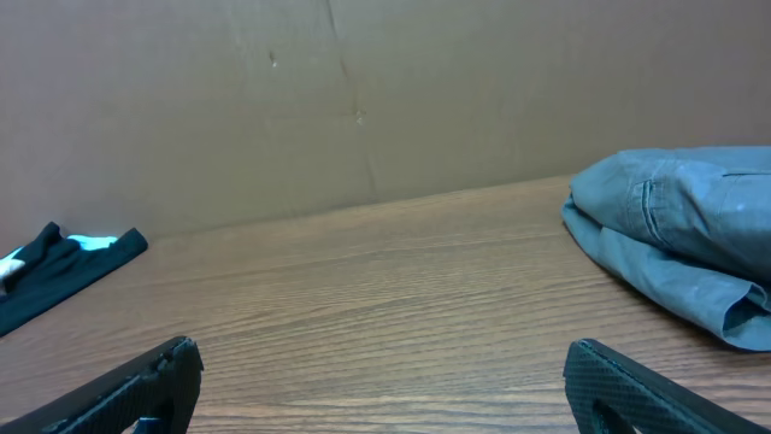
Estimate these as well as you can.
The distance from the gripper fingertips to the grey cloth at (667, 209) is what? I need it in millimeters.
326
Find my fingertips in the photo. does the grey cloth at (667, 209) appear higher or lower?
higher
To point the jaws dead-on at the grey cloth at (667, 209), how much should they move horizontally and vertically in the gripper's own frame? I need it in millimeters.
233 to the right / 56 down
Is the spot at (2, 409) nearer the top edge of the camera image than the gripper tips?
no
